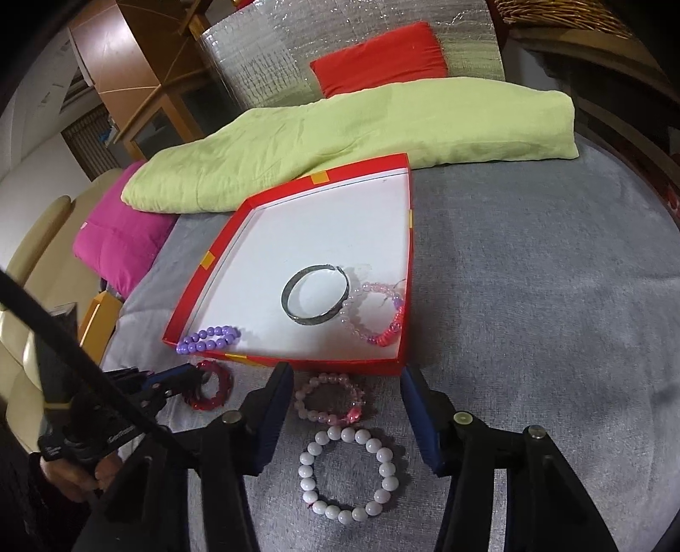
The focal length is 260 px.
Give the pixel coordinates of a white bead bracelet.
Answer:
(347,476)

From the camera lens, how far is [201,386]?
0.225m

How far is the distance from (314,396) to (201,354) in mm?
138

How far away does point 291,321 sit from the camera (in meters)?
0.227

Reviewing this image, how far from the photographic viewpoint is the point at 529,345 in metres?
0.145

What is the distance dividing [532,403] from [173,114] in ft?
3.780

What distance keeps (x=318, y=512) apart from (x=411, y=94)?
1.646 ft

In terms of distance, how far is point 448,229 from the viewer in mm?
230

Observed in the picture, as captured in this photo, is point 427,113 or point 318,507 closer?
point 318,507

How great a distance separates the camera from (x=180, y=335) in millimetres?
271

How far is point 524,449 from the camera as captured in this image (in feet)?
0.193

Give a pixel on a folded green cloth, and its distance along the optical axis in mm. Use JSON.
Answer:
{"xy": [340, 140], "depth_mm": 330}

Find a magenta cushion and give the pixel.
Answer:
(115, 238)

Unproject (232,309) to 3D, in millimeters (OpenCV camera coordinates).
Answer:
(-121, 11, 267)

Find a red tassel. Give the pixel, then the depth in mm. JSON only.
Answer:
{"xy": [374, 314], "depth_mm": 201}

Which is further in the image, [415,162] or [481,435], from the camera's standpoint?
[415,162]

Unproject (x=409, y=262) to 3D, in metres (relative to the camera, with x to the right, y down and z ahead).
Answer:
(0.048, -0.027, 0.184)

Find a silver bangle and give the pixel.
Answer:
(317,295)

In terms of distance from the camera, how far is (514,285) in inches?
6.90

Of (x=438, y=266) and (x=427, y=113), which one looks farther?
(x=427, y=113)

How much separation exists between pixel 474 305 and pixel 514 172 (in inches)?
8.71

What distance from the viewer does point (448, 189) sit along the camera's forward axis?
0.876 feet

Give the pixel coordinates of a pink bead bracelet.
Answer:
[330,399]
